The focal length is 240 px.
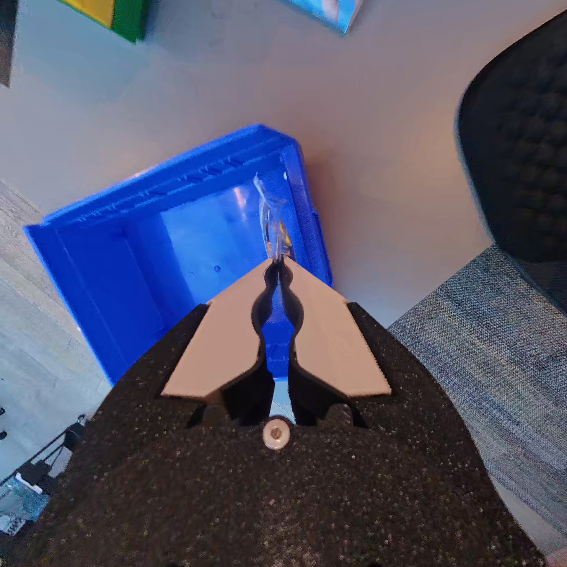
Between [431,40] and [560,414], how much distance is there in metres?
1.43

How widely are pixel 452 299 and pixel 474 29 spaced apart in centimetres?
91.6

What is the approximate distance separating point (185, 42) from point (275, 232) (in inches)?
10.37

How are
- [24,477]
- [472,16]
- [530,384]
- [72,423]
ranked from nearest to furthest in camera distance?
[472,16] → [530,384] → [24,477] → [72,423]

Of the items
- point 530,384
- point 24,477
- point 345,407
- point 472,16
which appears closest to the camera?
point 345,407

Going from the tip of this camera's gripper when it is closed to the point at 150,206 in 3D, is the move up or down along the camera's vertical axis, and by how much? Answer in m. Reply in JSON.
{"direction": "up", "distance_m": 0.077}

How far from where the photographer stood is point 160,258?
0.34 meters

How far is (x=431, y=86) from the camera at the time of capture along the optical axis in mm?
211

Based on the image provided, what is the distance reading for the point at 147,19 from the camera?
0.813 ft

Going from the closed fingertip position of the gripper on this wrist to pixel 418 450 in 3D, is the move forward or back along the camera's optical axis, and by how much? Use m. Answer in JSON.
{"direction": "back", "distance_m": 0.100}

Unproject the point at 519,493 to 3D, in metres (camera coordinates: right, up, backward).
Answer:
(1.108, -0.982, -1.115)

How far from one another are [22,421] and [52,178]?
9.925 ft

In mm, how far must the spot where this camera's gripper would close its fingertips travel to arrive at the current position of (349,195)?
150

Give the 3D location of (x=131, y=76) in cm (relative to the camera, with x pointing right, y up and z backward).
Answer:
(-17.3, 23.6, -27.1)

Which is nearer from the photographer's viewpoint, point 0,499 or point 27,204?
point 27,204

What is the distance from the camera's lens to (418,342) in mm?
1005

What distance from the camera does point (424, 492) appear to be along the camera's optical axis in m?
0.04

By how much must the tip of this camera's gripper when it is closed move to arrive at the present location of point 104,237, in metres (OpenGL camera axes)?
(-0.241, 0.048, -0.168)

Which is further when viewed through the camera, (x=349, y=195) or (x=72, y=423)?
(x=72, y=423)

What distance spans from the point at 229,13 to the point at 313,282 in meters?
0.29

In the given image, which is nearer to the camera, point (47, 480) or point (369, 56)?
point (369, 56)

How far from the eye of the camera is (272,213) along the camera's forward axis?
0.459 ft

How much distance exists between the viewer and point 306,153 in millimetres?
254

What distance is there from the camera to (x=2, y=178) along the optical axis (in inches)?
14.43

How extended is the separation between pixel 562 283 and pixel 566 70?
23.0cm

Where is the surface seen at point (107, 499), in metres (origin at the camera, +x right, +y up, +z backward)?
(-0.032, -0.039, -0.043)

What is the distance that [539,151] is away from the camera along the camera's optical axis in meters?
0.19
